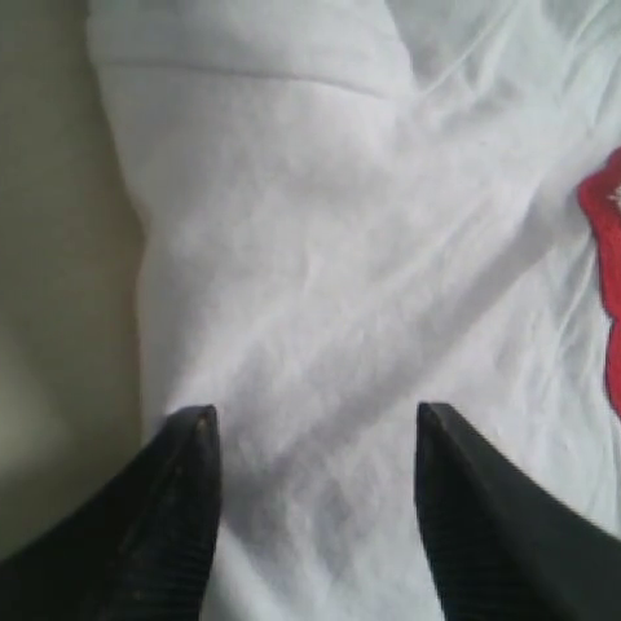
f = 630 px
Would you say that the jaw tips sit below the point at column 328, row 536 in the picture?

no

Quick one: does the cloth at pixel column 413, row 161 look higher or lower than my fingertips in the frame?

higher

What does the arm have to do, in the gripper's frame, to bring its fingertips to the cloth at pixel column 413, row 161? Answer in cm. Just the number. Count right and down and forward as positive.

+2.3, -4.5, +5.4

